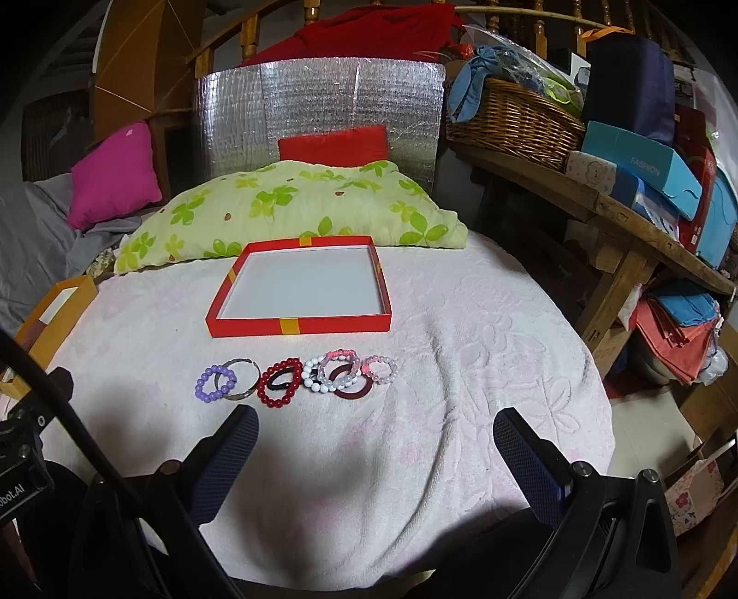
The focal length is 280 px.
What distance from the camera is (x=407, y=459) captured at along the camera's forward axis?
261 millimetres

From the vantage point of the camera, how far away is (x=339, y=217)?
1.852 feet

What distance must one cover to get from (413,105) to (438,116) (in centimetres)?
10.6

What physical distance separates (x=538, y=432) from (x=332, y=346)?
0.943ft

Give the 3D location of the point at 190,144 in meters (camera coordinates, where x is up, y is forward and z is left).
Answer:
(0.764, 0.830, 0.779)

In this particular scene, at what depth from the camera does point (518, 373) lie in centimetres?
35.4

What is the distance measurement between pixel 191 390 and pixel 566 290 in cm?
95.8

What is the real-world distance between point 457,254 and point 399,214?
0.529 ft

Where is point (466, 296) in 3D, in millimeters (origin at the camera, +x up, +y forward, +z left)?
(50, 486, -165)

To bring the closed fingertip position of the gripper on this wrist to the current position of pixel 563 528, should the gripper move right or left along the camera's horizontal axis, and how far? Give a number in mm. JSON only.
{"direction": "right", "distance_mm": 43}

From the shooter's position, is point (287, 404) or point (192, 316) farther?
point (192, 316)

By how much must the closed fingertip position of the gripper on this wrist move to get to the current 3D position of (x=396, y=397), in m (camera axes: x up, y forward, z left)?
(-0.047, 0.186, -0.024)

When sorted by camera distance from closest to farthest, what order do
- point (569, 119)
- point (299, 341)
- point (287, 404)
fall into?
point (287, 404) < point (299, 341) < point (569, 119)

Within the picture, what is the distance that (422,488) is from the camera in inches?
9.44

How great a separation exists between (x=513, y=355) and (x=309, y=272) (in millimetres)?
374

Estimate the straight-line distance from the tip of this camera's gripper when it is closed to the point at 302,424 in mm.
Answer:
184

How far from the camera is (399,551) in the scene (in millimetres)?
193

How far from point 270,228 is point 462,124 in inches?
24.03

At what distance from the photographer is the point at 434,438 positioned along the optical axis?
10.94 inches

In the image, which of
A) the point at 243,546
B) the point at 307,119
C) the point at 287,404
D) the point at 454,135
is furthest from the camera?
the point at 307,119

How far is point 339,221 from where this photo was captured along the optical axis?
1.860 feet

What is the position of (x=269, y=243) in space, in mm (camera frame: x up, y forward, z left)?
(173, 555, 221)

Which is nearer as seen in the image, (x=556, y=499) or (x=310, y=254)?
(x=556, y=499)

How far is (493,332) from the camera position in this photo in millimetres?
415

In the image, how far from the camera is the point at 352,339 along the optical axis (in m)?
0.38

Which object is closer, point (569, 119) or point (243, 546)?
point (243, 546)

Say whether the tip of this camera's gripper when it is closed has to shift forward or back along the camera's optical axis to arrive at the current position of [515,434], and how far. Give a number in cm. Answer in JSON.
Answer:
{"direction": "back", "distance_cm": 4.3}
